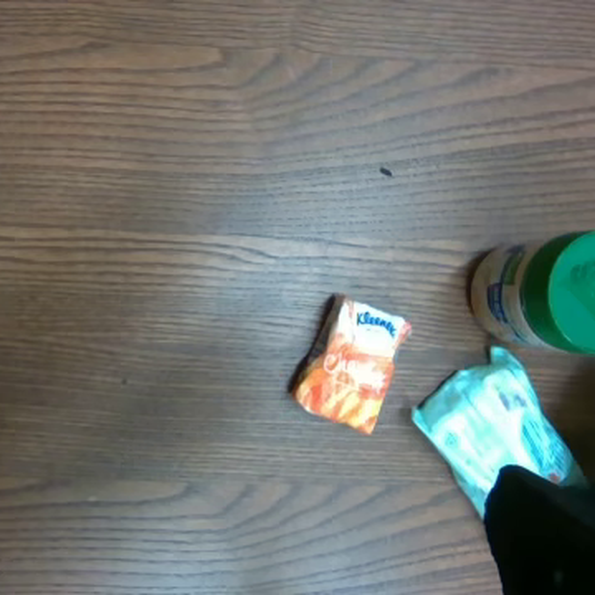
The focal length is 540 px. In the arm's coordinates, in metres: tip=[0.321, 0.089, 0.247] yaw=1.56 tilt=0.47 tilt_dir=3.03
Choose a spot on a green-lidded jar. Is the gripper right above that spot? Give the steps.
Green-lidded jar: at (569, 291)
Where the gripper would land: (206, 355)
Gap right in the image ≈ 0.187 m
Gap up in the image ≈ 0.042 m
Image right, in the arm's axes = (cos(yaw), sin(yaw)) = (cos(1.56), sin(1.56)) = (0.011, 1.000)
Image up, in the arm's axes = (-sin(yaw), cos(yaw)) = (-1.000, 0.011)
Move = gap right × image right + gap up × image up = 0.187 × (0.011, 1.000) + 0.042 × (-1.000, 0.011) = (-0.040, 0.187) m
Goal = tip + move = (0.321, 0.089) + (-0.040, 0.187) = (0.281, 0.276) m
Distance to move = √((-0.040)² + 0.187²) = 0.191 m
Lined up (within 0.02 m)? 0.191 ≥ 0.02, so no
